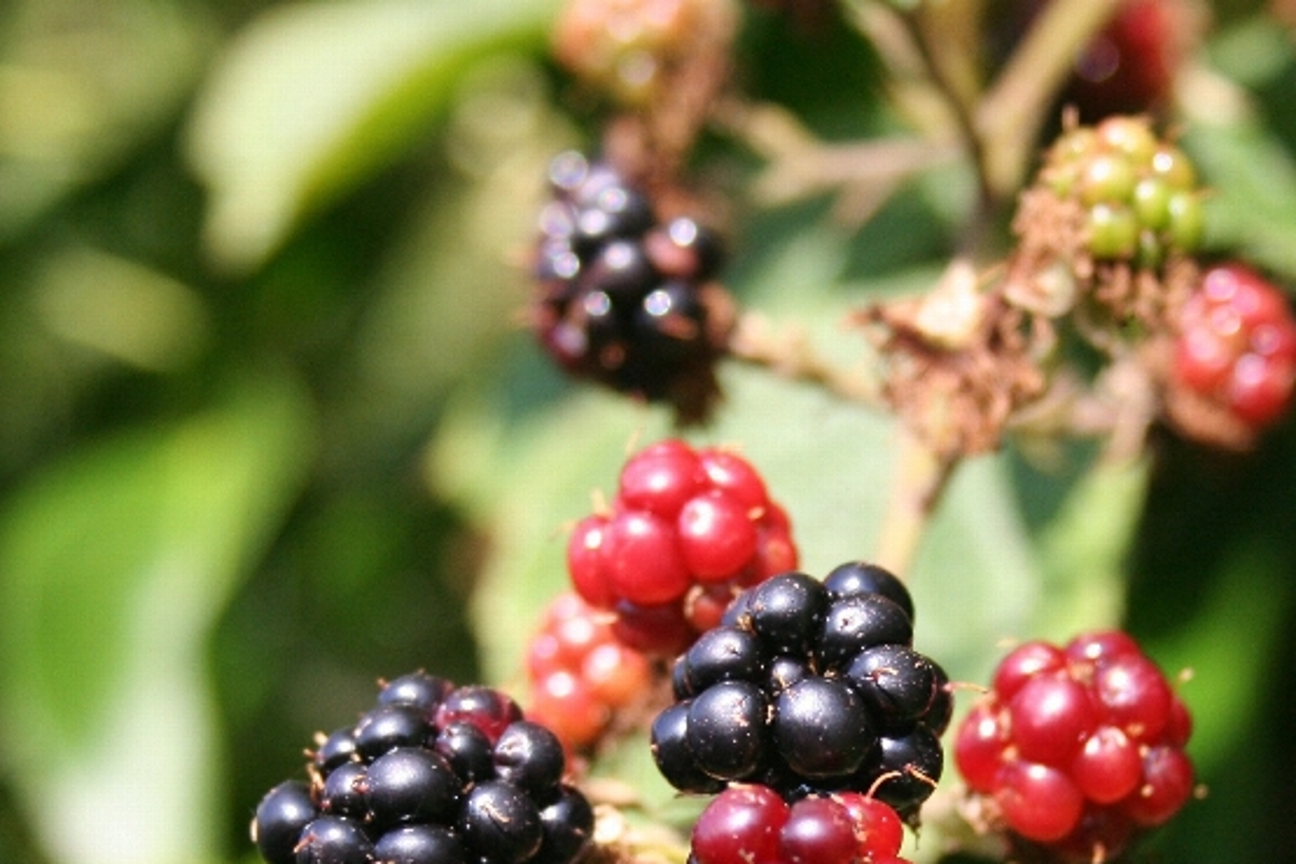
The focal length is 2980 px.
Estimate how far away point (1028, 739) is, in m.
0.175
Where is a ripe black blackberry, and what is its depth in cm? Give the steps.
Location: (428, 827)
Edges: (260, 853), (587, 802)
Size in pixels = √((587 - 260)² + (853 - 802)²) = 331 px
Physical size ≈ 1.9 cm
Depth = focal length · physical size / size in pixels = 2980 · 1.9 / 331 = 17.1 cm
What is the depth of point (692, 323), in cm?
20.0
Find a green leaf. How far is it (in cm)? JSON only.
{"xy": [131, 638], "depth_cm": 28.2}
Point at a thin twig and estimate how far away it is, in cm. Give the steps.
Location: (799, 360)
Edges: (734, 328), (883, 402)
Size in pixels = √((883 - 734)² + (402 - 328)²) = 166 px
Physical size ≈ 1.1 cm
Depth = focal length · physical size / size in pixels = 2980 · 1.1 / 166 = 19.7 cm
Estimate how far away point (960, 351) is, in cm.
19.2
